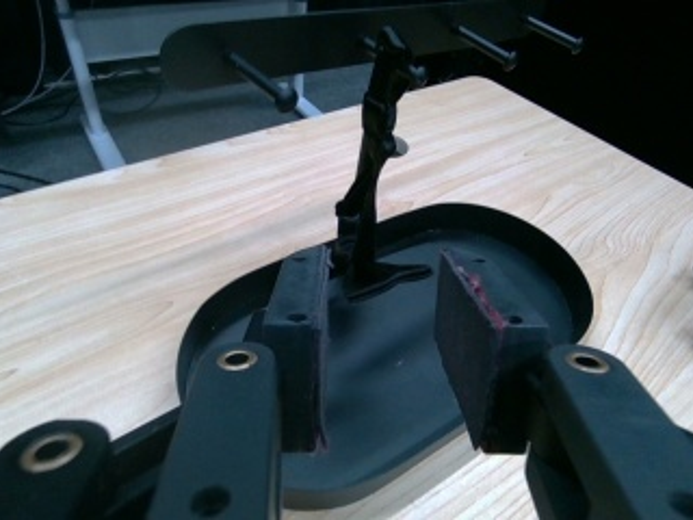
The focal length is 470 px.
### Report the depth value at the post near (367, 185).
Around 26.6 cm.

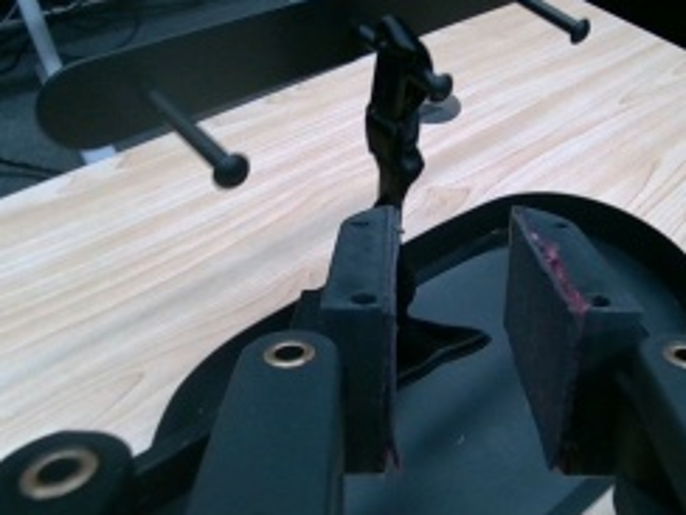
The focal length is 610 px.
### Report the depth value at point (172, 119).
Around 14.6 cm.

